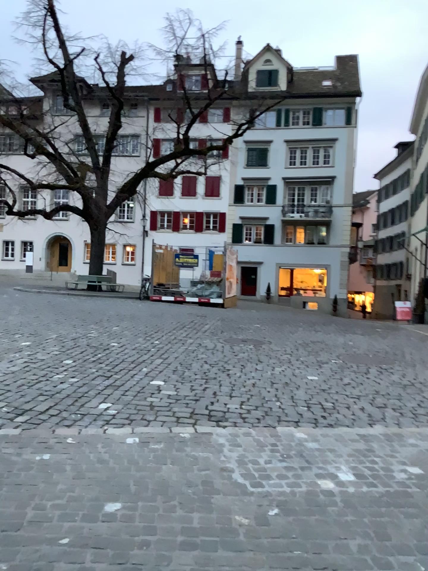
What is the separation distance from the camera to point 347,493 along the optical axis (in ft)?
9.55

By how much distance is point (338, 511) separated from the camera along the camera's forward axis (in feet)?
8.81

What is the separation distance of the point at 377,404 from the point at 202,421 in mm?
1901

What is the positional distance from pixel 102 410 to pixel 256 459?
1.66 metres

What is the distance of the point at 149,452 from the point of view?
132 inches

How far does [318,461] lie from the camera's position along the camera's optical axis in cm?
338

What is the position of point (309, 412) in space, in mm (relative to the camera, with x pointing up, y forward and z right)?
(-1284, 4520, 932)

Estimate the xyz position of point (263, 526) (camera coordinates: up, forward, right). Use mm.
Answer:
(-1297, 2465, 262)

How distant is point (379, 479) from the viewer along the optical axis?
3.14 meters

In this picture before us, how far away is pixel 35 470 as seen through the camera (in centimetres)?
297

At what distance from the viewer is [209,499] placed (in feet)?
8.84

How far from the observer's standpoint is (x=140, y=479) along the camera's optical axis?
9.54ft

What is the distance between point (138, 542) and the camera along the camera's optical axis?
2.27 meters

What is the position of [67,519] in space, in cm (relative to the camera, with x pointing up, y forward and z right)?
(-123, 240, -75)
